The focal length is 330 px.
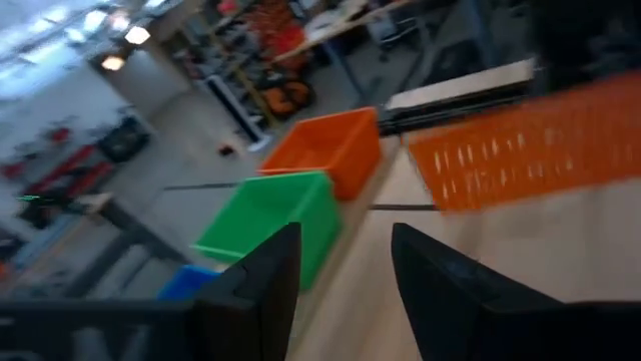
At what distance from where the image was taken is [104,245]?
292.5 centimetres

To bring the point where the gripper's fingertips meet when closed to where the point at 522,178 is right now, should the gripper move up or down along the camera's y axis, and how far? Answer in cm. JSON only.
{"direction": "up", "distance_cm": 2.2}

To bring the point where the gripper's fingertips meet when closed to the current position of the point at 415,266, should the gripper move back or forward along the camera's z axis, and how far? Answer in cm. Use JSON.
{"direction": "back", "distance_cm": 2.3}

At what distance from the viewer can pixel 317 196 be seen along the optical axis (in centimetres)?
32.9

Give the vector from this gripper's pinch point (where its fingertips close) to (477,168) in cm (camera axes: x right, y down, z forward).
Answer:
(8.9, -2.9, 9.7)

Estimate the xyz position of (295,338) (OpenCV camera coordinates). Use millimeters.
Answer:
(-25, 145, 304)

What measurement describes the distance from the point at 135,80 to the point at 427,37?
378.5cm

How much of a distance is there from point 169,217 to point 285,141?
3.510 metres

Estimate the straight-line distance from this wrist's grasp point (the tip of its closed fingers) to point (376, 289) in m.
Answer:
0.395

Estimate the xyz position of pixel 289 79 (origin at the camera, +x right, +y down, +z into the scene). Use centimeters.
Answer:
(-40.7, -130.1, 405.4)

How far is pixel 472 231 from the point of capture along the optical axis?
45.8 centimetres

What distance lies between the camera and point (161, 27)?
4.142 metres

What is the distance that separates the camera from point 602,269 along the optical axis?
13.32 inches

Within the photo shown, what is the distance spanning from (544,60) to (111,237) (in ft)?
11.239

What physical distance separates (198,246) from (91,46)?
494.2 cm

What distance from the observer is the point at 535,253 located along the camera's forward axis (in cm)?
38.8

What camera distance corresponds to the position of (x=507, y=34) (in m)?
2.524

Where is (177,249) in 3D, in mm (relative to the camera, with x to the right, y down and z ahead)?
(-1313, 592, 2929)

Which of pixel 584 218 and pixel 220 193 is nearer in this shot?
pixel 584 218

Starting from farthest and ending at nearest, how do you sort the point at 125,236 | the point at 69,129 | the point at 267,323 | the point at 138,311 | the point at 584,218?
the point at 69,129, the point at 125,236, the point at 584,218, the point at 267,323, the point at 138,311

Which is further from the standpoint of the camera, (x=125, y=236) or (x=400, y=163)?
(x=125, y=236)

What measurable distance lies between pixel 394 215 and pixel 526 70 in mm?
410

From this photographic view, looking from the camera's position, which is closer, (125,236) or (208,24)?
(125,236)

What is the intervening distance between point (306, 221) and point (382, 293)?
21.4 centimetres

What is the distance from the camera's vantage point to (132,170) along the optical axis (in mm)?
4178

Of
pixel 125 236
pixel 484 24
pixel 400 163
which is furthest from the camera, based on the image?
pixel 125 236

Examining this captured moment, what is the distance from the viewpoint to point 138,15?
402.5 centimetres
